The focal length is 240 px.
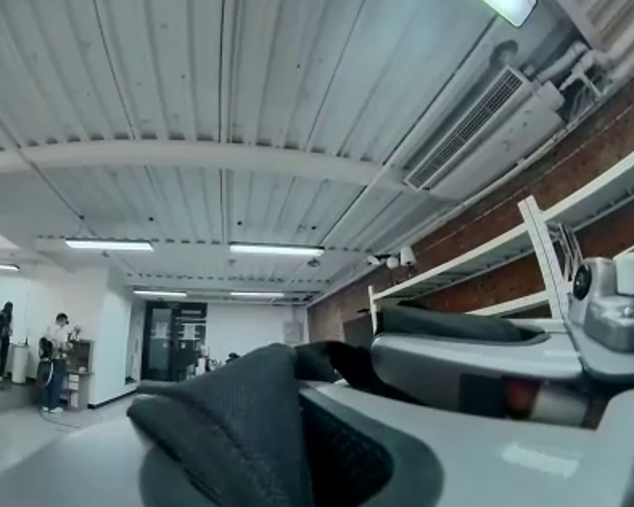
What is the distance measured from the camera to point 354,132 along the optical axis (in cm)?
196.3

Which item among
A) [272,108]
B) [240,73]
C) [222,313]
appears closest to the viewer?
[240,73]

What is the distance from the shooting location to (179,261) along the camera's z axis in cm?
415.2

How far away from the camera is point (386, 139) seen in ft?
6.76

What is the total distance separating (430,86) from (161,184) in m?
2.61

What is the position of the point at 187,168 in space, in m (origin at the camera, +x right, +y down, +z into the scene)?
(-1.226, -0.843, 2.072)

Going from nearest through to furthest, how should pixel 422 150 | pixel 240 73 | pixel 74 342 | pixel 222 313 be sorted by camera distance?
pixel 240 73 < pixel 422 150 < pixel 74 342 < pixel 222 313

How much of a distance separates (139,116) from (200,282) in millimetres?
4019

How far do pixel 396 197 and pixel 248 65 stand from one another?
2.17 metres

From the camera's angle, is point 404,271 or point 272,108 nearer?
point 272,108

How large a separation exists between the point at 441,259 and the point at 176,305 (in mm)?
4931

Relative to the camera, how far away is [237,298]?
197.54 inches

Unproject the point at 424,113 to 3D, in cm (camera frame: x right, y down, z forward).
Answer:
(89.3, -112.9, 180.1)

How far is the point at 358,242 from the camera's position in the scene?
411.9cm

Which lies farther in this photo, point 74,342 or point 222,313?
point 222,313

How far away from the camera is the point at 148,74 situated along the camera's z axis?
1178mm

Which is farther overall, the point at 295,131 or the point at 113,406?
the point at 113,406

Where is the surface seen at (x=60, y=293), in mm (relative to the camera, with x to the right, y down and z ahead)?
(-4712, 727, 2998)

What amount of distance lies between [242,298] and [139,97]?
4342 millimetres

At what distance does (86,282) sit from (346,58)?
5224mm

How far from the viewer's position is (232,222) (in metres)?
3.14

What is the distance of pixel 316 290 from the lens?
551.6 cm

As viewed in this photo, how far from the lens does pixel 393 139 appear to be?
81.17 inches
